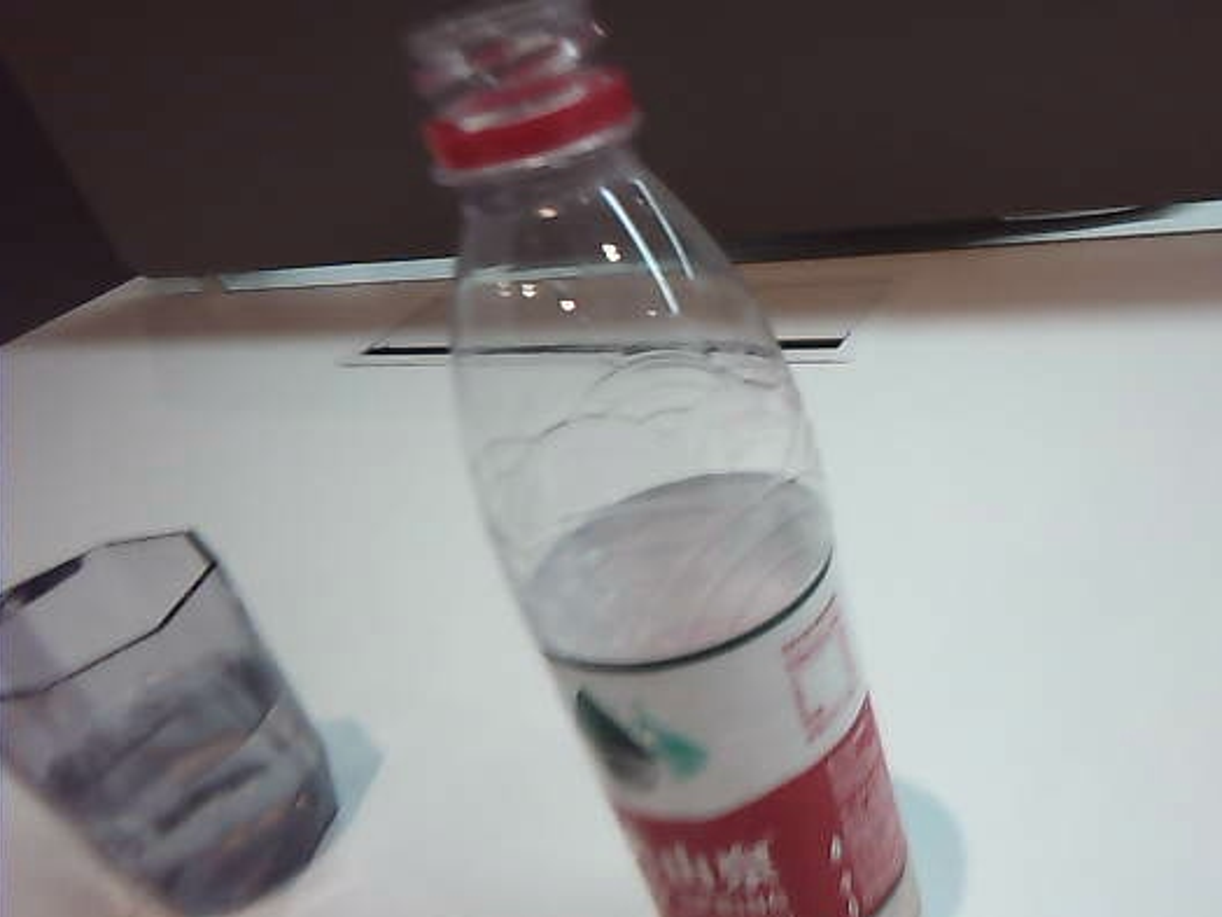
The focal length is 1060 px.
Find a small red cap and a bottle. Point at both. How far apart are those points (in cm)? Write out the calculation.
Small red cap: at (600, 103), depth ≈ 15.0 cm
Bottle: at (637, 437), depth ≈ 17.0 cm
Gap across the image ≈ 4.5 cm
Depth gap = 17.0 − 15.0 = 2.0 cm
Total distance = √(gap across the image² + depth gap²) = √(4.5² + 2.0²) = 4.9 cm
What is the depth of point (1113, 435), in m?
0.45
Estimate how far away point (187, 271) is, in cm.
102.2
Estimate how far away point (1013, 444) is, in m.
0.47
